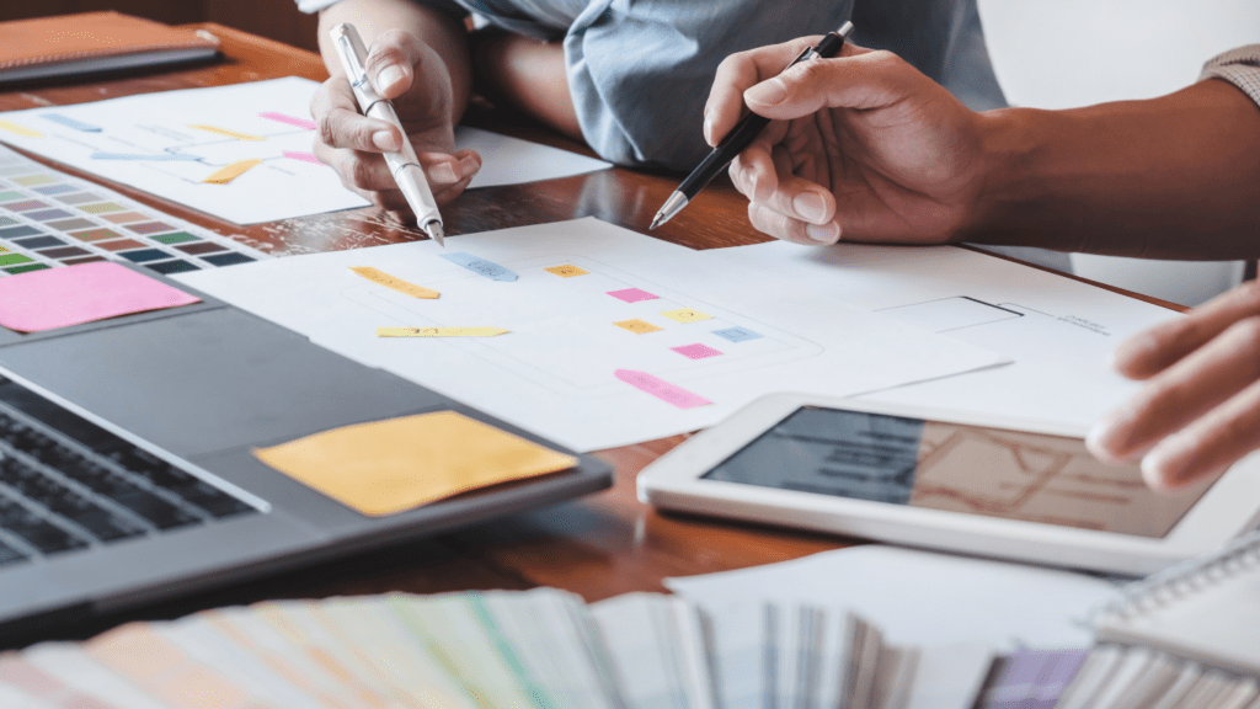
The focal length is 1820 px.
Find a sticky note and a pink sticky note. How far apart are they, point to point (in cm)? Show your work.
Sticky note: pixel (410, 459), depth ≈ 57.2 cm
Pink sticky note: pixel (662, 389), depth ≈ 66.9 cm
Gap across the image ≈ 8.4 cm
Depth gap = 66.9 − 57.2 = 9.7 cm
Straight-line distance = √(gap across the image² + depth gap²) = √(8.4² + 9.7²) = 12.8 cm
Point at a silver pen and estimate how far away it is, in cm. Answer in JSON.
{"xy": [386, 113], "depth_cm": 86.7}
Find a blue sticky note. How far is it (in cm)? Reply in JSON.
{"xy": [147, 156], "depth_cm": 94.5}
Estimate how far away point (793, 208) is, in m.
0.818
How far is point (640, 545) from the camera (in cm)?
57.6
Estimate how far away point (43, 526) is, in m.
0.536
